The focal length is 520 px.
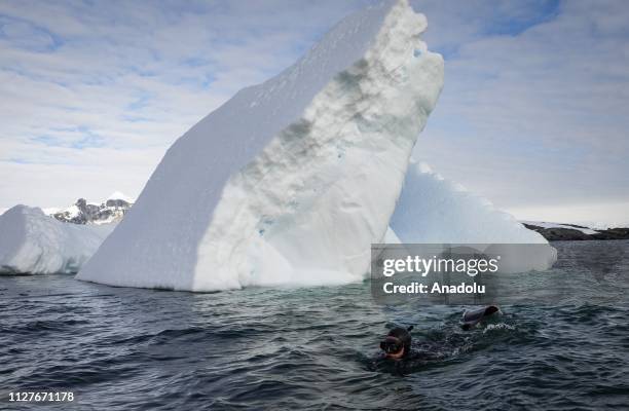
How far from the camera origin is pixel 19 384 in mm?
6320

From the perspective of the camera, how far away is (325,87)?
628 inches

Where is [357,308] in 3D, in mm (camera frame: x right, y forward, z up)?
(933, 11344, -2258)

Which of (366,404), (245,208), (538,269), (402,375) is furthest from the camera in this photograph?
(538,269)

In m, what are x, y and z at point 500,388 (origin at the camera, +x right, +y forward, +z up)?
(2.07, 5.78, -2.04)

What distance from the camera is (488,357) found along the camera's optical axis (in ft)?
23.5

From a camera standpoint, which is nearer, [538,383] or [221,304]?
[538,383]

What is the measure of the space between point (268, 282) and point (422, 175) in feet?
34.3

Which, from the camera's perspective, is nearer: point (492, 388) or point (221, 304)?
point (492, 388)

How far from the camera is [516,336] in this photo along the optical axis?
8.24 m

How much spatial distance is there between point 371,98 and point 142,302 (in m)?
9.88

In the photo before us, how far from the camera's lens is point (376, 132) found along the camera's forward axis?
1841 cm

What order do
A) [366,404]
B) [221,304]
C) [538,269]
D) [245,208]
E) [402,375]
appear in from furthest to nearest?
[538,269], [245,208], [221,304], [402,375], [366,404]

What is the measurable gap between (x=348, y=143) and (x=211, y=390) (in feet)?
42.3

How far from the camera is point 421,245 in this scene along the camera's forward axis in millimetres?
21156

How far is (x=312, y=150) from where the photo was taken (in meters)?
16.7

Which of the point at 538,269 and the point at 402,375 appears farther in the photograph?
the point at 538,269

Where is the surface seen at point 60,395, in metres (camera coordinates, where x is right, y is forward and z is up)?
(-2.93, 5.98, -2.19)

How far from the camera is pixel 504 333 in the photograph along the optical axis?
8492 millimetres

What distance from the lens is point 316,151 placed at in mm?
16781

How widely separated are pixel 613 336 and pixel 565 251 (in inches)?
1809

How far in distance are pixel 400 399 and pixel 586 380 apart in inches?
88.5

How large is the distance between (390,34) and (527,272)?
10704mm
